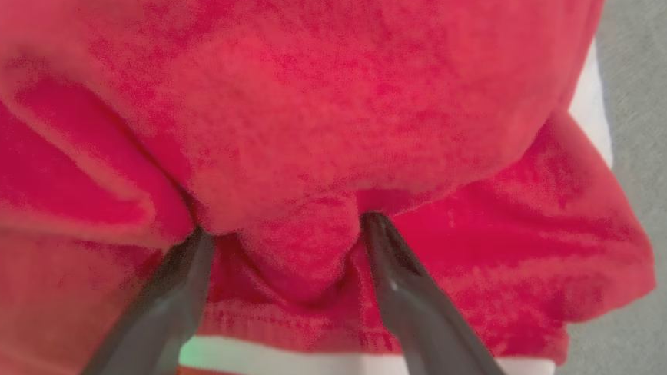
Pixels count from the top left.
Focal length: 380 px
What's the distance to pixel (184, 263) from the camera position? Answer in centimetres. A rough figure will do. 8
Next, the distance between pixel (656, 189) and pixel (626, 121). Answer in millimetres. 34
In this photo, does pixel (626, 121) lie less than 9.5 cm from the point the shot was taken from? No.
